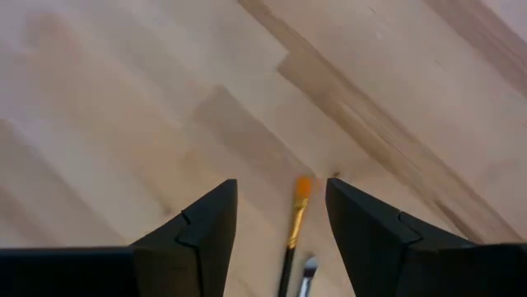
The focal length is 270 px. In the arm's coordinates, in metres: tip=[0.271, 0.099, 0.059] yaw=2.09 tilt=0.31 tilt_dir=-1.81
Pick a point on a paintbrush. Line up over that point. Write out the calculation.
Paintbrush: pixel (302, 190)
Where the gripper would land: (302, 160)
Error right in the picture ~ 0.000 m
Error up in the picture ~ -0.020 m
Picture right, in the arm's axes = (cos(yaw), sin(yaw)) = (cos(2.09), sin(2.09)) = (-0.496, 0.868)
Picture up, in the arm's axes = (-sin(yaw), cos(yaw)) = (-0.868, -0.496)
Move = error right * picture right + error up * picture up = 0.000 * (-0.496, 0.868) + (-0.020) * (-0.868, -0.496) = (0.017, 0.010) m
Goal = tip + move = (0.271, 0.099) + (0.017, 0.010) = (0.288, 0.109) m
Distance to move = sqrt(0.017**2 + 0.010**2) = 0.01972 m
Lined up to begin with (within 0.02 m)? 0.01972 < 0.02, so yes
